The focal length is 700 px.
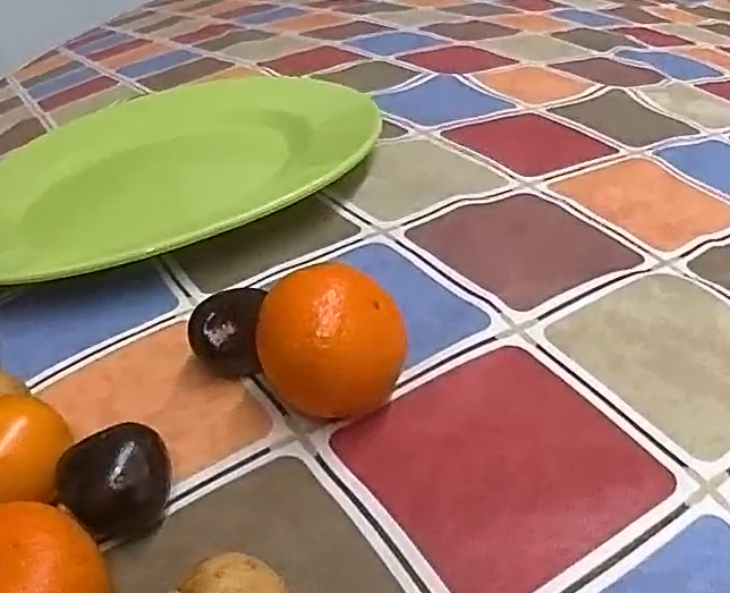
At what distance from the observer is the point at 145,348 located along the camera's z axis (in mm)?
221

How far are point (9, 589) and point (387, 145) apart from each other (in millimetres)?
278

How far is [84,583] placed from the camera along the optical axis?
12.0 centimetres

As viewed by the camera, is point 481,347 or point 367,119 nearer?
point 481,347

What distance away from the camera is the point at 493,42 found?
0.533 metres

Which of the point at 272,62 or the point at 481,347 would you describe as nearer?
the point at 481,347

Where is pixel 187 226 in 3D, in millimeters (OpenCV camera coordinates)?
(-68, -30, 270)

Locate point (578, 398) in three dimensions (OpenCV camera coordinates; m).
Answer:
(0.059, 0.026, 0.186)

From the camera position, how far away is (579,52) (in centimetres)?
50.6

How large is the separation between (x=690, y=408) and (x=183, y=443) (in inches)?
5.56

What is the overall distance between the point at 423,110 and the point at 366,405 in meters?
0.256

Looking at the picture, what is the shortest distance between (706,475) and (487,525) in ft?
0.199

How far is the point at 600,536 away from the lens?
147mm

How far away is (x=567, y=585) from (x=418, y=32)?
528 millimetres

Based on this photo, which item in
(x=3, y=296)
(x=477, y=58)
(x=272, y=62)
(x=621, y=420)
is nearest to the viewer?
(x=621, y=420)

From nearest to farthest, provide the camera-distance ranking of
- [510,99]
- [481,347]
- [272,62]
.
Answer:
1. [481,347]
2. [510,99]
3. [272,62]

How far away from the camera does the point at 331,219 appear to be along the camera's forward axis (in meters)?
0.282

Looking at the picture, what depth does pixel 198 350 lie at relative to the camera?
0.646 feet

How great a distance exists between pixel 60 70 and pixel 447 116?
1.607 feet

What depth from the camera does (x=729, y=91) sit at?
1.453ft

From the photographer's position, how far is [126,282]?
0.260 m

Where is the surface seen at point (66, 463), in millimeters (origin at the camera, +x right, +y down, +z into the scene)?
(-72, 37, 154)

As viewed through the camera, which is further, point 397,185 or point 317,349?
point 397,185
